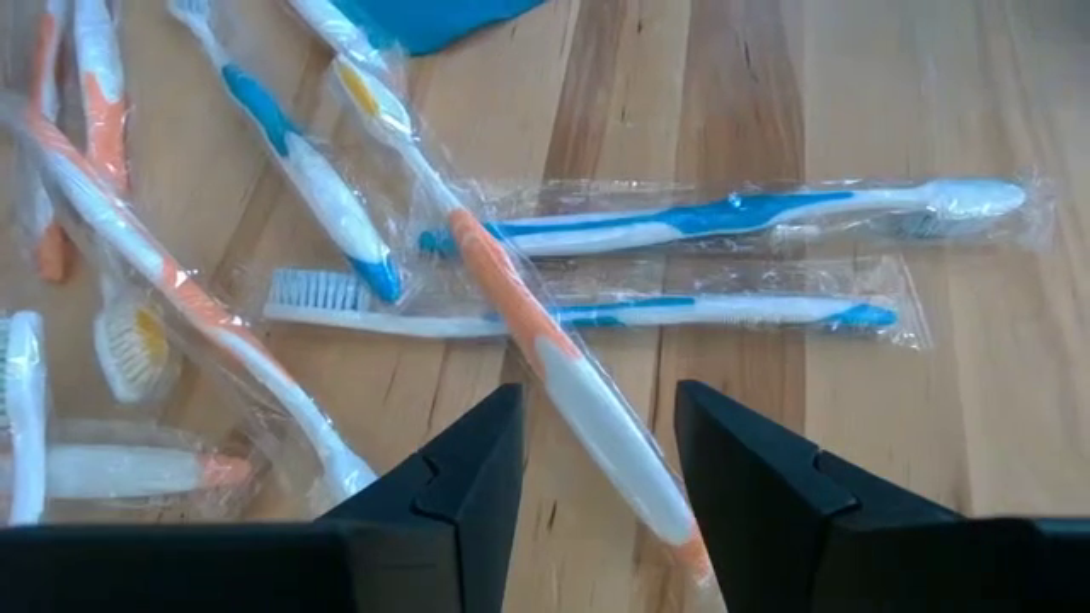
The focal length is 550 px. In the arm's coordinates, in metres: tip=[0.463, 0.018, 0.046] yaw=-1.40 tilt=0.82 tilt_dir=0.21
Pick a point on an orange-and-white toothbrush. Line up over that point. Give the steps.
Orange-and-white toothbrush: at (545, 349)
Where the gripper would land: (602, 442)
Gap right in the picture ≈ -0.014 m
Gap up in the picture ≈ 0.023 m
Picture right, in the arm's axes = (cos(yaw), sin(yaw)) = (cos(-1.40), sin(-1.40)) = (0.170, -0.985)
Picture up, in the arm's axes = (-sin(yaw), cos(yaw)) = (0.985, 0.170)
Move = gap right · picture right + gap up · picture up = -0.014 · (0.170, -0.985) + 0.023 · (0.985, 0.170) = (0.020, 0.018) m
Goal = tip + move = (0.463, 0.018) + (0.020, 0.018) = (0.483, 0.036) m
Length of the move = √(0.020² + 0.018²) = 0.027 m
Lined up before the move (within 0.02 m)? 0.027 ≥ 0.02, so no
